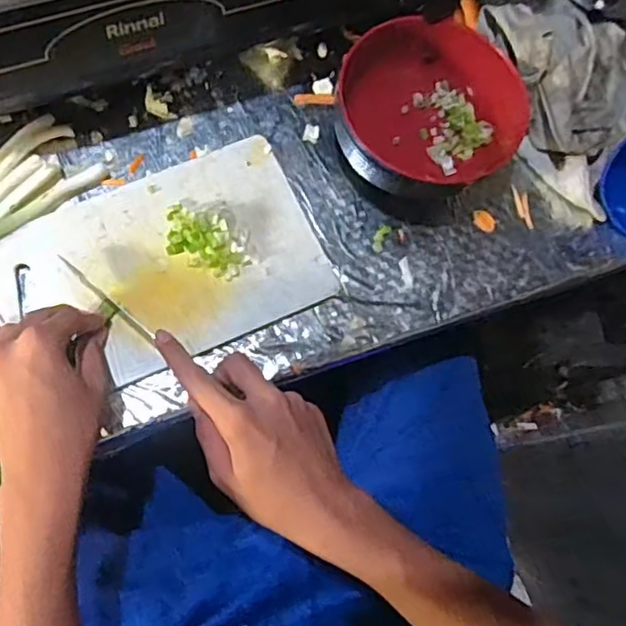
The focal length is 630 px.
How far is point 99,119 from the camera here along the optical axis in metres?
0.50

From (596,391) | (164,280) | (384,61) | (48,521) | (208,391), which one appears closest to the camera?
(48,521)

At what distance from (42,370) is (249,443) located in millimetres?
135

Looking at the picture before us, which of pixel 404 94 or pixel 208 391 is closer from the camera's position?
pixel 208 391

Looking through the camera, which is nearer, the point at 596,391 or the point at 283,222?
the point at 283,222

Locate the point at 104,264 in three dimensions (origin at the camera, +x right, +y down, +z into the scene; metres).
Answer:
(-0.160, -0.037, 0.460)

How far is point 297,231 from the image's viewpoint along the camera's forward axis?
19.81 inches

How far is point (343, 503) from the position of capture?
0.40 metres

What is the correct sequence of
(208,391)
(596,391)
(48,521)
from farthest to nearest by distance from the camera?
1. (596,391)
2. (208,391)
3. (48,521)

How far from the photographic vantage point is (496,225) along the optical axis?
54.8 cm

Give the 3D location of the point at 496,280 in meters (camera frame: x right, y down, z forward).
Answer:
(0.143, -0.026, 0.536)

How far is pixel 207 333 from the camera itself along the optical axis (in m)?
0.47

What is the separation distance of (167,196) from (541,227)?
0.31 metres

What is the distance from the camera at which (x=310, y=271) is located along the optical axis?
0.49 metres

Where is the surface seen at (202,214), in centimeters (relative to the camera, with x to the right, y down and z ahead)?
(-8.7, -7.6, 47.6)

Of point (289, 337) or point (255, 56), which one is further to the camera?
point (255, 56)

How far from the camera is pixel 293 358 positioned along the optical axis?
480mm

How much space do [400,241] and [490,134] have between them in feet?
0.37

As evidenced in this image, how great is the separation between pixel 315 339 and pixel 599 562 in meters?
0.53

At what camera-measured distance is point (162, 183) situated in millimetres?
488

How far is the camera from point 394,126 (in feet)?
1.80

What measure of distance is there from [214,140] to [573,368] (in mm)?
899

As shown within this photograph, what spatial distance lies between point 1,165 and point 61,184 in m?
0.05
